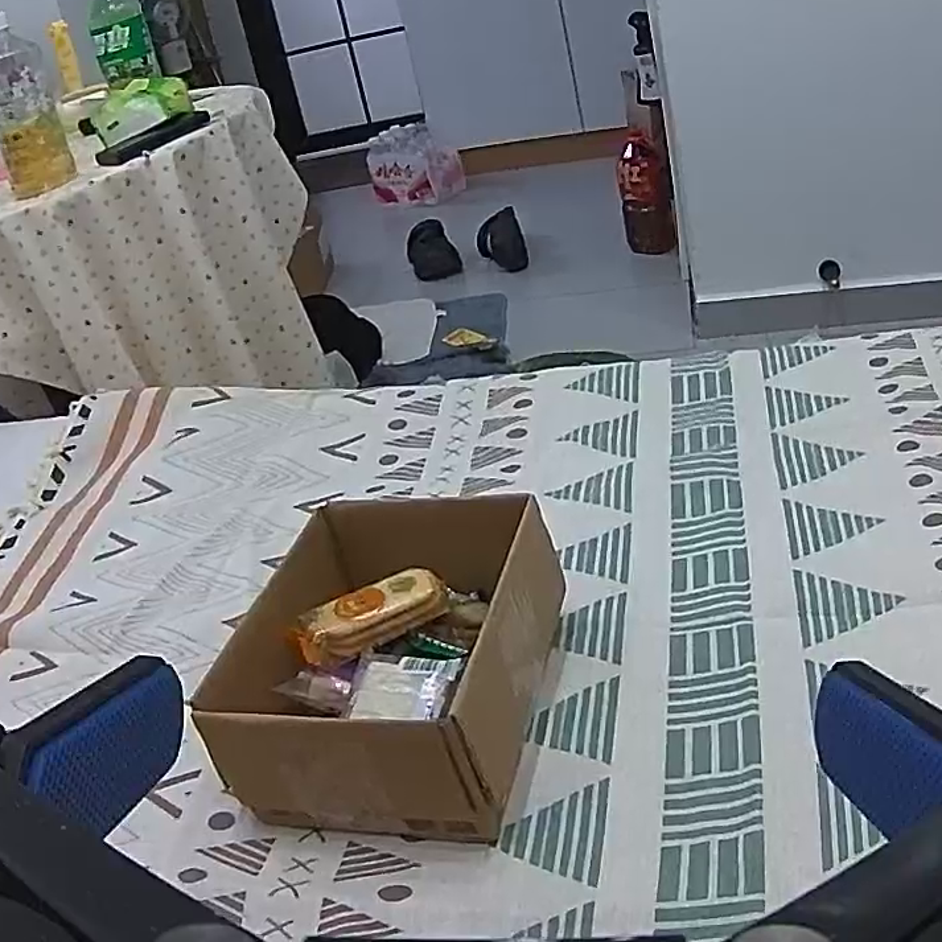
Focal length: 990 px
Question: Which half of the picture would contain the part of the cardboard box at 303,770, right or left, after a flip that keeps the left and right edges where they are?
Answer: left

Question: Would the cardboard box at 303,770 have to move leftward in the picture to reach its centre?
Answer: no

